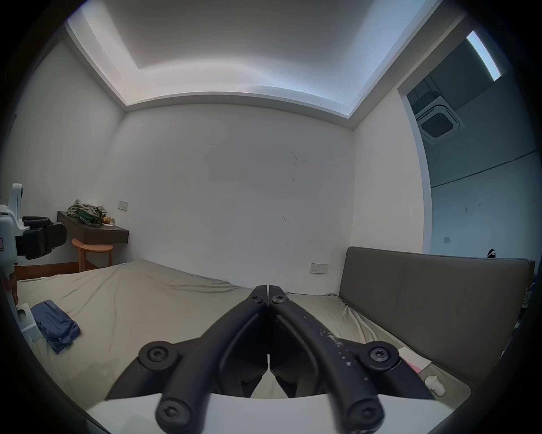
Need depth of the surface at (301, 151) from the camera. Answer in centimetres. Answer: around 150.2 centimetres
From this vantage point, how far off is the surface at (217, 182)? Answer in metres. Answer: around 1.402 metres
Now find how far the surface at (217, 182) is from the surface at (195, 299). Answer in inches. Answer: around 39.2 inches
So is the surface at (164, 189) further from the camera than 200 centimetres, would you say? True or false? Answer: false
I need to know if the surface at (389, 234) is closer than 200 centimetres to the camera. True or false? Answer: true
